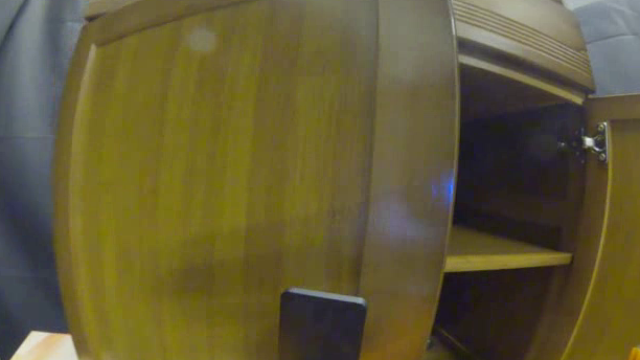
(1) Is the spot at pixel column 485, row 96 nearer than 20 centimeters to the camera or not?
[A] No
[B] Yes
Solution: [A] No
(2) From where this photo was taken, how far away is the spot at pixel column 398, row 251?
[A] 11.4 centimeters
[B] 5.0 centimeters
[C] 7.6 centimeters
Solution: [A] 11.4 centimeters
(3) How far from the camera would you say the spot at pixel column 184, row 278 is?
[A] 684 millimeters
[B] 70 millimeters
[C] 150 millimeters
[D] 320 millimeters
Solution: [C] 150 millimeters
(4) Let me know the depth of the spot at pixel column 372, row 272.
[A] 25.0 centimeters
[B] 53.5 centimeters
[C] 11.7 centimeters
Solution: [C] 11.7 centimeters
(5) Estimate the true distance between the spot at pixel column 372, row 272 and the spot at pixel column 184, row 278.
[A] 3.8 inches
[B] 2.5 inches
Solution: [A] 3.8 inches
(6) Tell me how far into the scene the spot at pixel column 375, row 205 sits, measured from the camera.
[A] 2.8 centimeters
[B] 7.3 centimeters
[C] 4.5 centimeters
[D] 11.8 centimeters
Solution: [D] 11.8 centimeters
